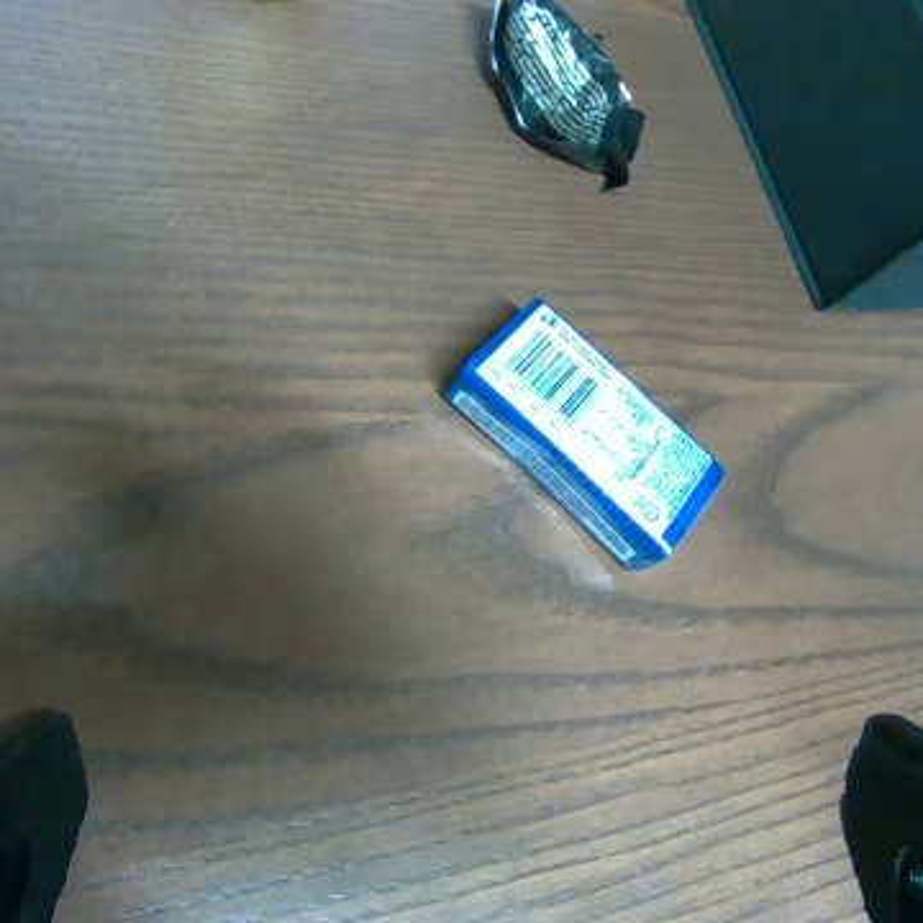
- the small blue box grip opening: 1.5 inches
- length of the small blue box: 3.0 inches
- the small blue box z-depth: 9.0 inches
